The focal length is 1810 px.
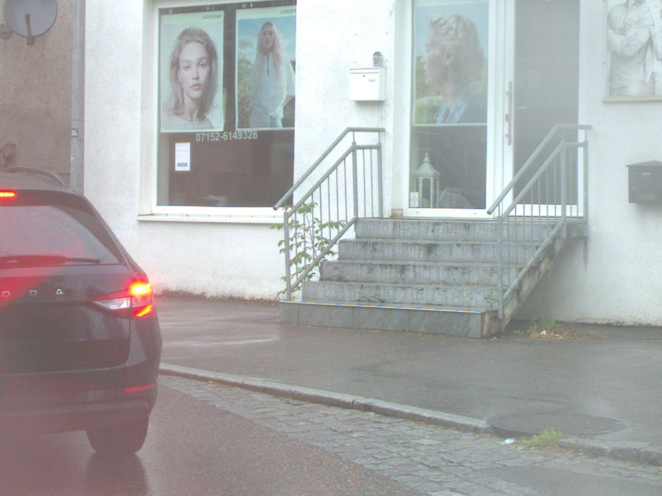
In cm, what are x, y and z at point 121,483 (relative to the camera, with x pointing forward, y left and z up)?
(836, 96, -107)

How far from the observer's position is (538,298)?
15.4 metres

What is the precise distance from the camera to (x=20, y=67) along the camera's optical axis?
22.7 meters

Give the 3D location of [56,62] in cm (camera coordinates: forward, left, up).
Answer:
(2333, 354, 237)

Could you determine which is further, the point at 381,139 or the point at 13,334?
the point at 381,139

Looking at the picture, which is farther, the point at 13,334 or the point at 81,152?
the point at 81,152

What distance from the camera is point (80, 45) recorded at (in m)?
23.7

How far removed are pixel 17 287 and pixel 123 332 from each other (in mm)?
530

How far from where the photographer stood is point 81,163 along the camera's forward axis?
2384 centimetres

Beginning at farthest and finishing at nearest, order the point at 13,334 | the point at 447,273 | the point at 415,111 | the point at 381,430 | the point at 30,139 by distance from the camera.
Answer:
the point at 30,139
the point at 415,111
the point at 447,273
the point at 381,430
the point at 13,334

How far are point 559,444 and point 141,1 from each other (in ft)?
36.2

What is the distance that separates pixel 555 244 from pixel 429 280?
1158 millimetres

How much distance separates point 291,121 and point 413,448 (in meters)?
9.20

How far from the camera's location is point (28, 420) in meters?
8.19

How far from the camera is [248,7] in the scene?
63.5ft

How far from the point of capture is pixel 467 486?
8828 millimetres

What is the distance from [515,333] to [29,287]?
759 cm

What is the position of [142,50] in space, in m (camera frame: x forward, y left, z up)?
(19.77, 2.06, 2.14)

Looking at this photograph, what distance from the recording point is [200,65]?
771 inches

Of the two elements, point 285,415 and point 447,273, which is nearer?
point 285,415

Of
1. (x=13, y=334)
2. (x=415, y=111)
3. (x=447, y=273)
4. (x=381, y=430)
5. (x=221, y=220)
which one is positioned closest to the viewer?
(x=13, y=334)

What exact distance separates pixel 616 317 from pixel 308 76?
423 cm

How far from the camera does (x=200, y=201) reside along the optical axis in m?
20.2
